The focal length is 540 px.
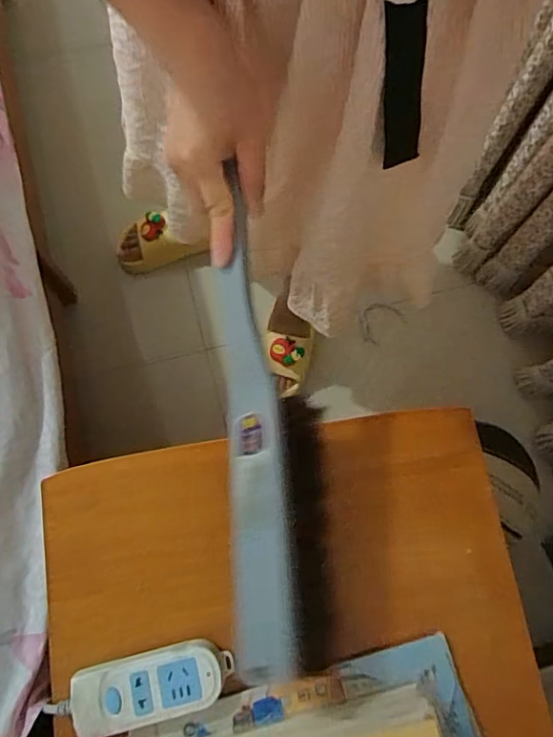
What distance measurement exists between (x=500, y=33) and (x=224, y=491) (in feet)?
1.537

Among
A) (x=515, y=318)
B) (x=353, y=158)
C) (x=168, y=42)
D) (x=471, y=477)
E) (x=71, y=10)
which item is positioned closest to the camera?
(x=168, y=42)

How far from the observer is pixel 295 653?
1.295 ft

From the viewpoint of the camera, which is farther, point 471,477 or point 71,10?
point 71,10

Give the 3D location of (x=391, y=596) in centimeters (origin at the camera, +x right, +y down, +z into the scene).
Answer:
(11.1, 21.9, 51.5)

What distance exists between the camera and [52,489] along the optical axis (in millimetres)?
527

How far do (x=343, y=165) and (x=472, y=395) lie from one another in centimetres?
78.4

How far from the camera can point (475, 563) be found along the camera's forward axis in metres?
0.519

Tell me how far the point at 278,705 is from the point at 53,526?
266 mm

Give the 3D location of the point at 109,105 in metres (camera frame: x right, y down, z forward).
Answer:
(-0.597, -0.937, 1.942)

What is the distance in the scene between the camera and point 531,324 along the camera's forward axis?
1.069m

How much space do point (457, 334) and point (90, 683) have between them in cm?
96.6

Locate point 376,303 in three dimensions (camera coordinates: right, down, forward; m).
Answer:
(0.207, -0.135, 1.120)

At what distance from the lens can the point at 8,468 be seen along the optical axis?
560 mm

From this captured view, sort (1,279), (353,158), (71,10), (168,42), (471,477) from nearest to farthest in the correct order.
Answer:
1. (168,42)
2. (353,158)
3. (471,477)
4. (1,279)
5. (71,10)

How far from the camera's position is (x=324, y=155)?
0.524 metres

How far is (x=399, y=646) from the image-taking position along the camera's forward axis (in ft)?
1.600

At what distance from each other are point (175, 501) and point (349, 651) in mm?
221

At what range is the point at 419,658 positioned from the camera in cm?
48.4

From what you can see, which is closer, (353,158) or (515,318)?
(353,158)

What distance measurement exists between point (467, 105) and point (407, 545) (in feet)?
1.315

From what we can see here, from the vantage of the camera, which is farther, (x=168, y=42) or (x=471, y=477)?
(x=471, y=477)

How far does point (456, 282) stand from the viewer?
1.200m
